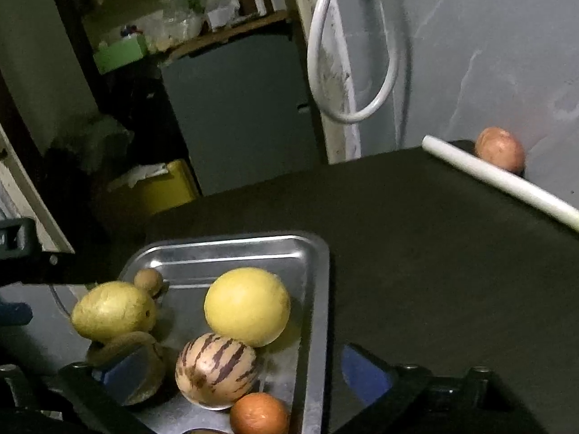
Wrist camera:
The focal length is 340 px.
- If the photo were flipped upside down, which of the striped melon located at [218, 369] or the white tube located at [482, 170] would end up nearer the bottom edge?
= the white tube
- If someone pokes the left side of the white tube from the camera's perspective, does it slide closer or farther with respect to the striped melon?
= farther
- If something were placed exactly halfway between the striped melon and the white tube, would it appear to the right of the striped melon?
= yes
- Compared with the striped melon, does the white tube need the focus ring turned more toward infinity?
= yes
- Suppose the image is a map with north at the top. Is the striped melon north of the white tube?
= no
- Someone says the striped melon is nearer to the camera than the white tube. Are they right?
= yes
